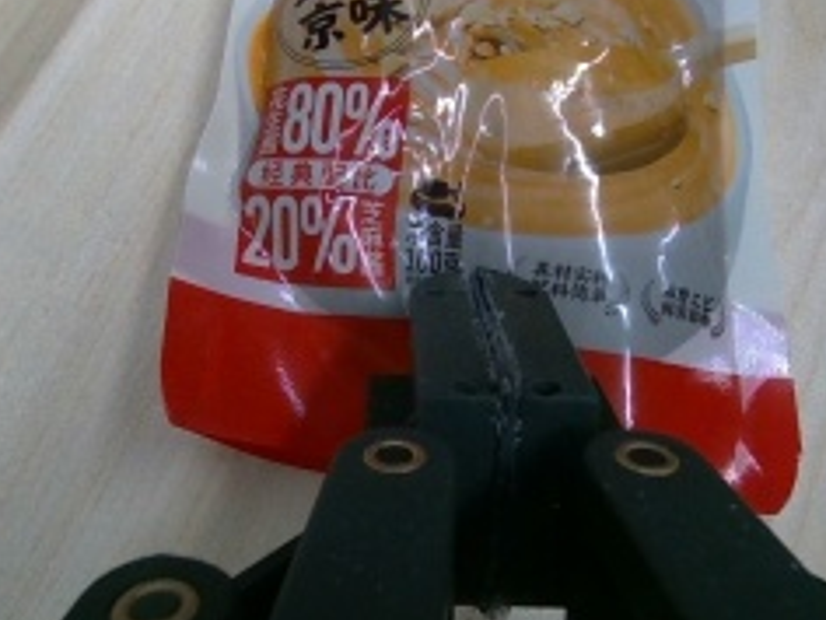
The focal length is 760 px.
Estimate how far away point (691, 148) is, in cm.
11.3
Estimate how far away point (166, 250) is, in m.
0.11
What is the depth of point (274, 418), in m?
0.10
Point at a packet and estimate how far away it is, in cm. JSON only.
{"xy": [484, 110], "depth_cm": 10.6}
